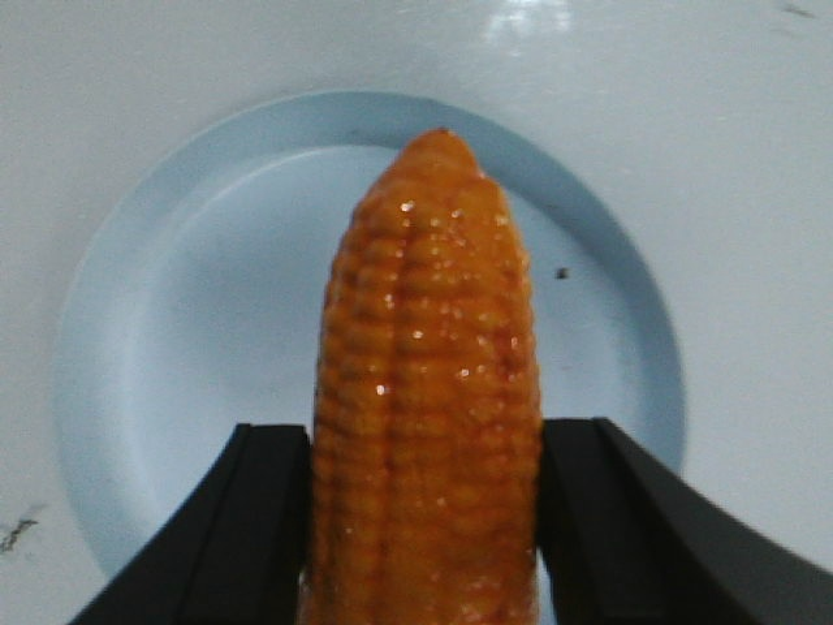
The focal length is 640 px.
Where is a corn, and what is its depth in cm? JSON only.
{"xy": [426, 449], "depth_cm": 9.4}
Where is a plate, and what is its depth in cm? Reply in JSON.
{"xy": [189, 337], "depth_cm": 20.4}
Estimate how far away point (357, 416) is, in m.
0.10
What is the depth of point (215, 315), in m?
0.20
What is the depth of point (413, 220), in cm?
10.0
